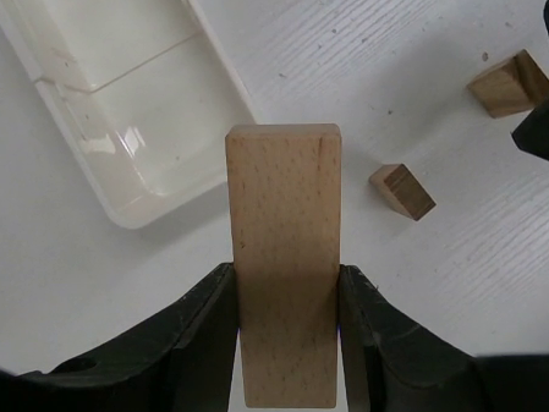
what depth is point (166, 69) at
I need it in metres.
0.314 metres
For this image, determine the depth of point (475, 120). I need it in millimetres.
306 millimetres
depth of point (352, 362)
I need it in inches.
3.9 inches
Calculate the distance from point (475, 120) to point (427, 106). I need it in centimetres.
3.3 centimetres
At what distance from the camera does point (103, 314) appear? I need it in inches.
13.0 inches
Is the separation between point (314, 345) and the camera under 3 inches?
no
